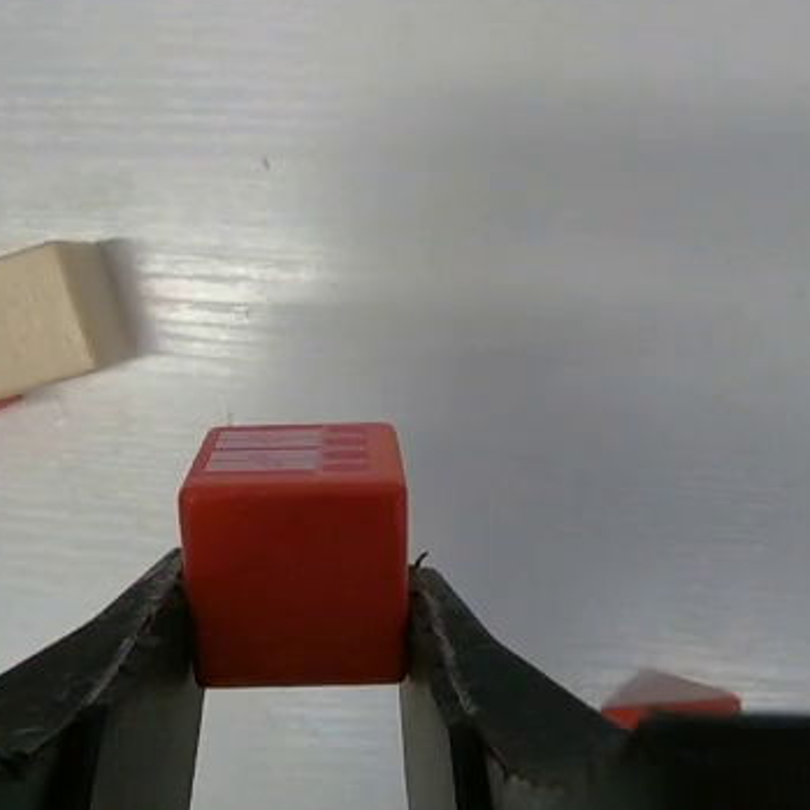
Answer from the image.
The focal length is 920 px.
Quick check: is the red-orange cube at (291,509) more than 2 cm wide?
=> Yes.
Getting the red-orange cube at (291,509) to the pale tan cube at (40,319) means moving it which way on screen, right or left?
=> Left.
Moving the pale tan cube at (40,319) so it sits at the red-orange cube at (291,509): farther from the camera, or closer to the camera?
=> Closer.
